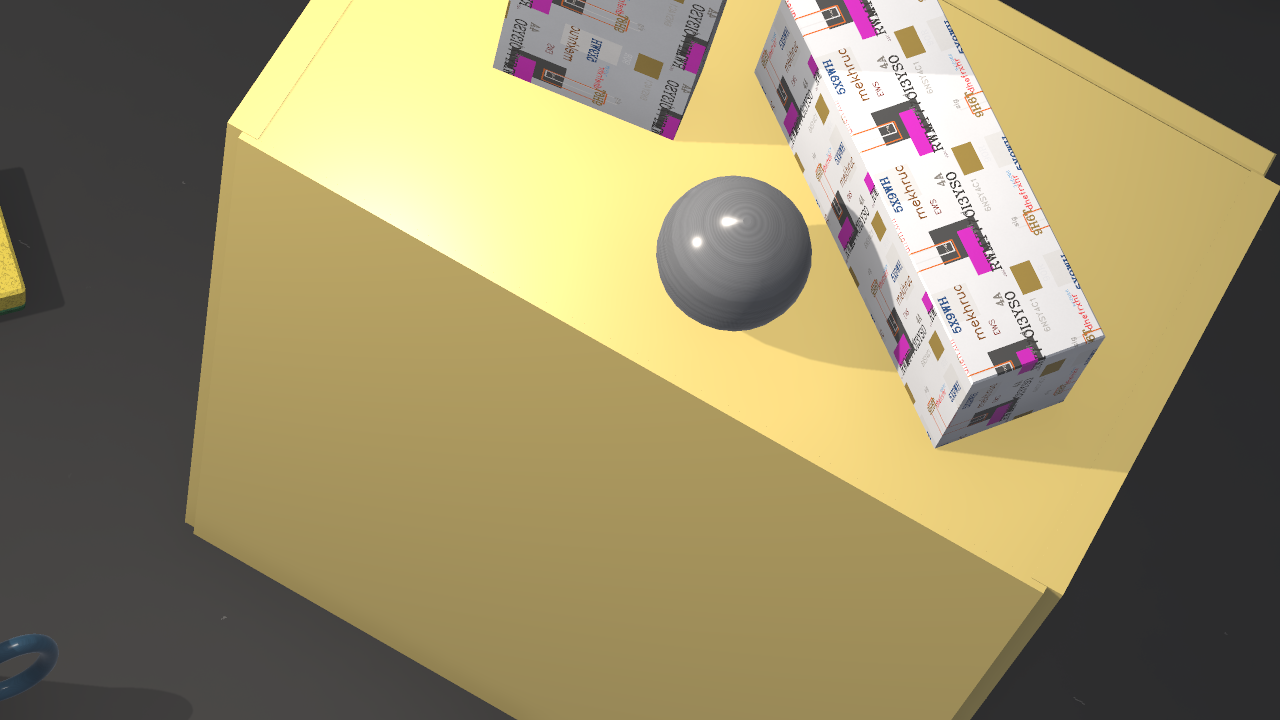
The ball at (734, 253): less than 2.7 m from camera? Return a boolean.
true
What's the distance from my viewpoint to the box at (928, 210)? Report lengths in m.
1.65
How far apart are the box at (928, 210) and the ball at (734, 253) in real space, point to point? Report lengths in m.
0.08
When you look at this picture and think about how far things are from the camera, which would you say is nearer, the point at (1234, 332) or the point at (1170, 340)?
point at (1170, 340)
Depth of the point at (793, 526) from the viewer? Report lengths in m.
1.74
